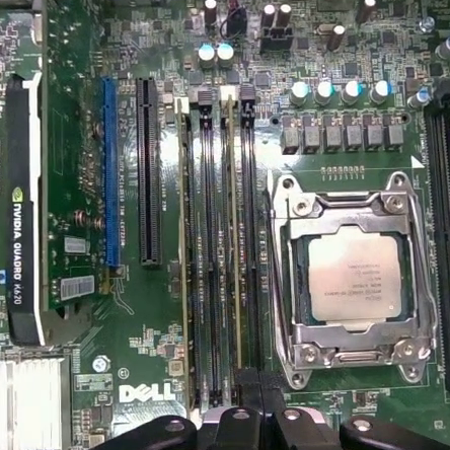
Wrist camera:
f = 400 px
<question>If the ram had been mistakenly moved to exactly where the processor is, which way would it need to go back in the image, left or right?
A) left B) right</question>
<answer>A</answer>
<question>If the robot exchanged the positions of the ram and the processor, would the ram appear on the right or left of the processor?
A) right B) left</question>
<answer>A</answer>
